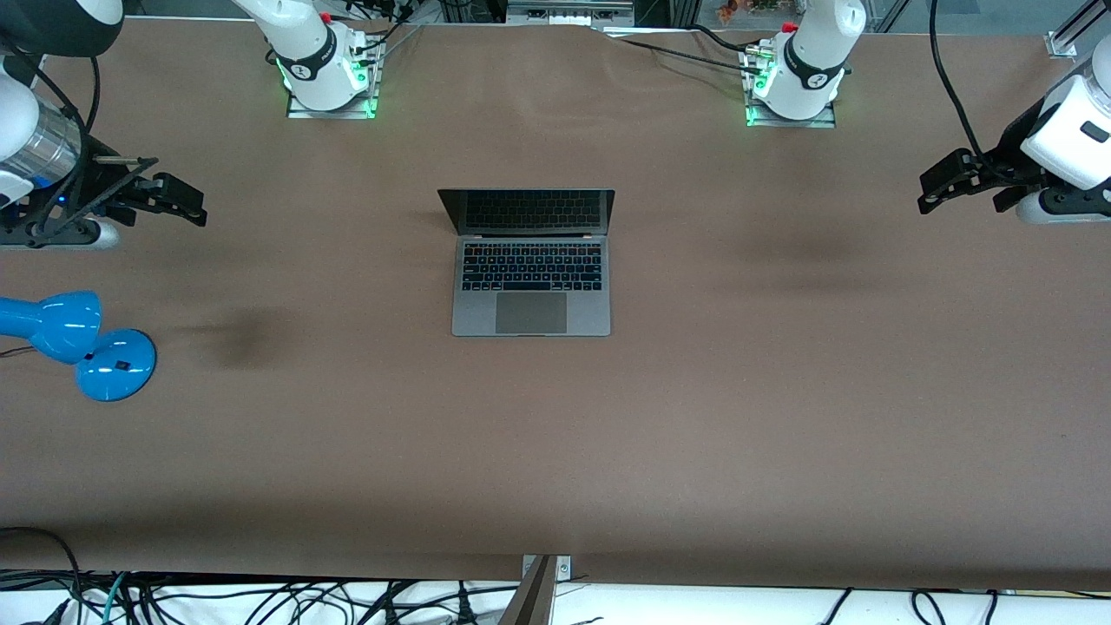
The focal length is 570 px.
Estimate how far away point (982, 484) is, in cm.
100.6
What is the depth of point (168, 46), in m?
1.313
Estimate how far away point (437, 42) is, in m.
1.313
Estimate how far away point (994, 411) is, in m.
1.047
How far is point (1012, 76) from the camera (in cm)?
129.3
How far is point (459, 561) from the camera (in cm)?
96.3
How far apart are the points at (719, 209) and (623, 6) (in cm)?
138.6
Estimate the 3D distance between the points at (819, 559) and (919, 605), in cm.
17.0
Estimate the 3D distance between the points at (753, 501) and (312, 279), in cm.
93.2
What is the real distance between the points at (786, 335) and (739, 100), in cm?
54.8
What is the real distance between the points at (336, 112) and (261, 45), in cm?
25.8
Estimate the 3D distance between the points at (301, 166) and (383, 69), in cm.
29.4
